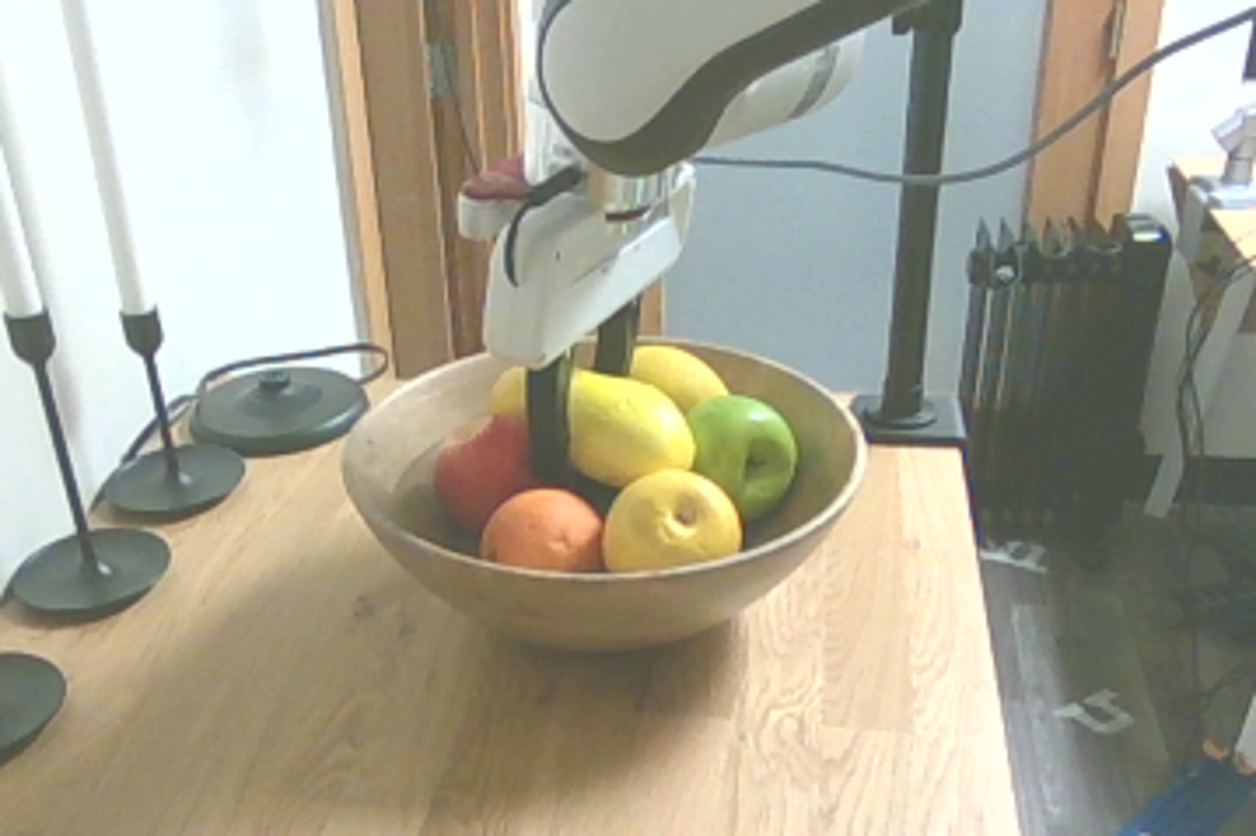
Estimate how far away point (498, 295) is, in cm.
72.4
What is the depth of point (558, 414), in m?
0.799
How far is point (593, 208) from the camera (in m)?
0.741
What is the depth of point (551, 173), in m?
0.738
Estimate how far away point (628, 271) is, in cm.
80.4
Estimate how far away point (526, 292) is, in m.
0.715
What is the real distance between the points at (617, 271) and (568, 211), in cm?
7.0
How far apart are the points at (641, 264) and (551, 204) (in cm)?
11.5
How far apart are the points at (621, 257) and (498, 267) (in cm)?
10.1
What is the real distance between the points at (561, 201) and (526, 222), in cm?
3.8
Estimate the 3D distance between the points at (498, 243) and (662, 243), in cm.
16.1
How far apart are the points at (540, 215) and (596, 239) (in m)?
0.049
